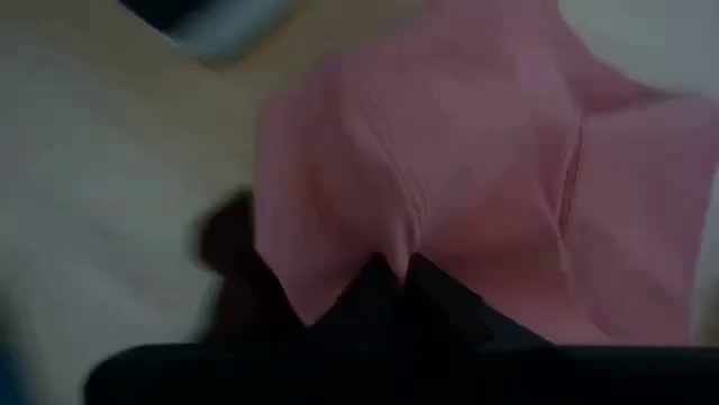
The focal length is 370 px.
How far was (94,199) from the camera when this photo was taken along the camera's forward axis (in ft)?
0.443

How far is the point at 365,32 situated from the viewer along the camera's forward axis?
0.160 meters

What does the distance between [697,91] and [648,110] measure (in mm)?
33

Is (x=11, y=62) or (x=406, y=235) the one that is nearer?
(x=406, y=235)

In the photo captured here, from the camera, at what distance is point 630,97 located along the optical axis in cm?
15.9

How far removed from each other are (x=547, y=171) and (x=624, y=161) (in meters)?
0.036

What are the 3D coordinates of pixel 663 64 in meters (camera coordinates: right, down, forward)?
(0.142, -0.066, 0.171)

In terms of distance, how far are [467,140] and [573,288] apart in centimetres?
7.0

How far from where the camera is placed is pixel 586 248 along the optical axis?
142mm

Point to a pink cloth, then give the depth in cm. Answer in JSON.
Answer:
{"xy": [451, 169], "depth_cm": 13.6}

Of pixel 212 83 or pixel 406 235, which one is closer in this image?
pixel 406 235

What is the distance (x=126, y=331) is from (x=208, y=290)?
0.031 metres

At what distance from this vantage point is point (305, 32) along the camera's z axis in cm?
15.7

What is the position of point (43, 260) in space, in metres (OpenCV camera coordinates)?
(-0.114, 0.020, 0.130)

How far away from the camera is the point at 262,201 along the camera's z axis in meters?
0.138

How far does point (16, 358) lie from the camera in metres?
0.122

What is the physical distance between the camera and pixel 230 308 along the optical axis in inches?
5.19

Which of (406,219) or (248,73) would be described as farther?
(248,73)
